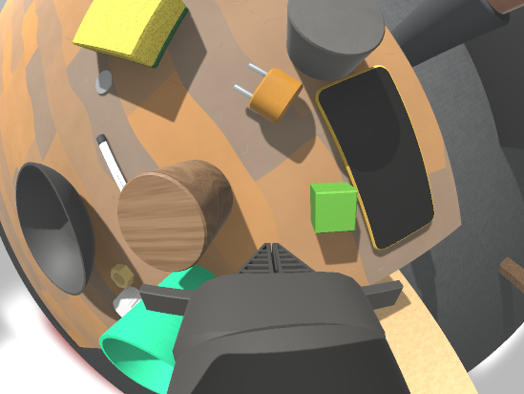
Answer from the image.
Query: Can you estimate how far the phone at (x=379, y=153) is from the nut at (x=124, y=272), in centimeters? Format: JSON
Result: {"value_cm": 27.5}
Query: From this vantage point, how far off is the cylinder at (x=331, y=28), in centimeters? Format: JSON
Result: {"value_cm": 8.5}
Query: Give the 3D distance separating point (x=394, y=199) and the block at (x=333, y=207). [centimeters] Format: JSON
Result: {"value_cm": 6.2}
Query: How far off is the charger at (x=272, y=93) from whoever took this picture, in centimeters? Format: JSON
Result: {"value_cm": 12.6}
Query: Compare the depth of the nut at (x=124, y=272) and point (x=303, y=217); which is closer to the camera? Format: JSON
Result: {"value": "point (x=303, y=217)"}
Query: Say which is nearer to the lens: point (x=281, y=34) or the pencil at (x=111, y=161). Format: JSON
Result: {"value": "point (x=281, y=34)"}
